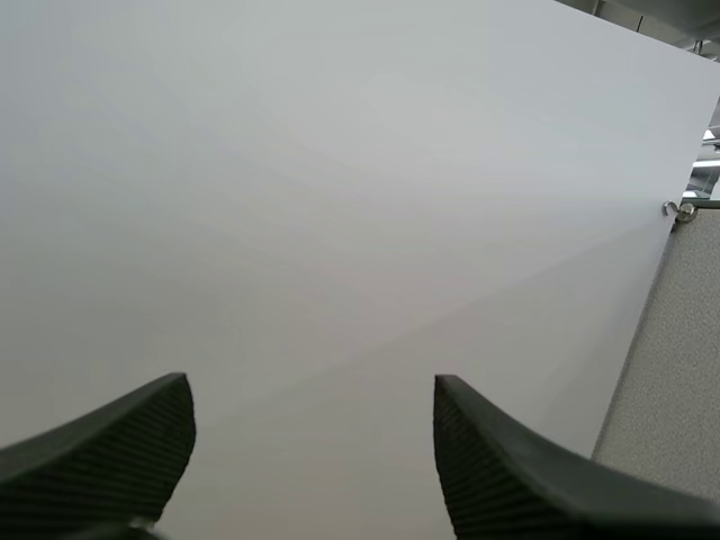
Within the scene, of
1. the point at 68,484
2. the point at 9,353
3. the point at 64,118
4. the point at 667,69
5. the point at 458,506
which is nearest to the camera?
the point at 68,484

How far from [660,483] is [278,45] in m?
0.574

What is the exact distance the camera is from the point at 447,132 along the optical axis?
42.6 cm

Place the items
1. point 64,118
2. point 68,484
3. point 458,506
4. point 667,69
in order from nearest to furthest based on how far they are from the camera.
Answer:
point 68,484
point 458,506
point 64,118
point 667,69

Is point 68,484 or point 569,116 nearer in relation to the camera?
point 68,484

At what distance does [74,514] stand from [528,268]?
459 millimetres

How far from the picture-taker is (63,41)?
36.2cm

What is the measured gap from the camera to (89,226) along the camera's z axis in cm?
39.2

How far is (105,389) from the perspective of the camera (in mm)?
422

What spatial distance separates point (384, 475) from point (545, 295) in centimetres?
26.8

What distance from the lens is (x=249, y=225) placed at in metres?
0.414

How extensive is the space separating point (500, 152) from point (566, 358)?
0.810 ft

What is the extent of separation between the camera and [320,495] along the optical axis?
0.478m

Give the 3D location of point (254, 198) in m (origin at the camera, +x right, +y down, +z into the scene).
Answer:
(-0.101, -0.071, 0.409)

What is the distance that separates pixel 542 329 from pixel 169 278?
39.6 centimetres

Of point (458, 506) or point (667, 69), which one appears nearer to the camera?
point (458, 506)

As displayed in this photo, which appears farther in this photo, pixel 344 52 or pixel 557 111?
pixel 557 111

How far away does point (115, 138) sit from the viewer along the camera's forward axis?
0.382 meters

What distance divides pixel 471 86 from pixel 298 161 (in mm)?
183

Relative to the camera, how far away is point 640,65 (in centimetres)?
44.5

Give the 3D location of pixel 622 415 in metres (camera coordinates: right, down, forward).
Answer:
(0.306, 0.167, 0.509)

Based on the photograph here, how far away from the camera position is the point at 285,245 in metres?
0.423

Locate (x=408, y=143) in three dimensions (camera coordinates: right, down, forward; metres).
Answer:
(0.045, -0.127, 0.422)
